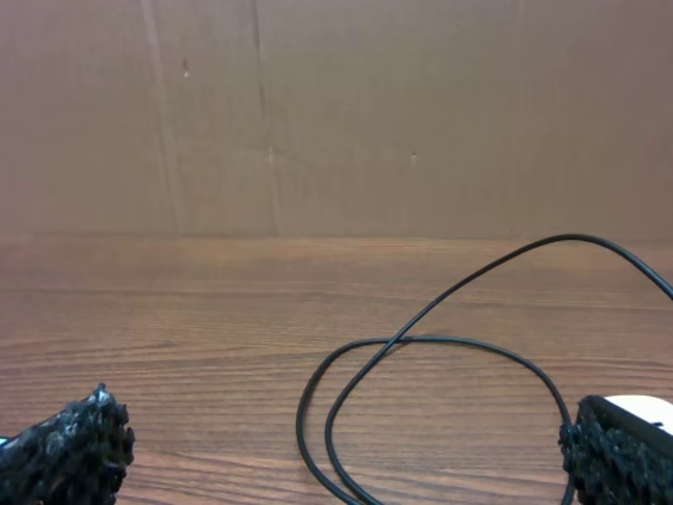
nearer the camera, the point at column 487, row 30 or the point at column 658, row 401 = point at column 658, row 401
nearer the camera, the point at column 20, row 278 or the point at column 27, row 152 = point at column 20, row 278
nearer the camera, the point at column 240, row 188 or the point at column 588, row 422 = point at column 588, row 422
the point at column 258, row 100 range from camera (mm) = 592
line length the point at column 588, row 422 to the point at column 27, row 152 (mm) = 781
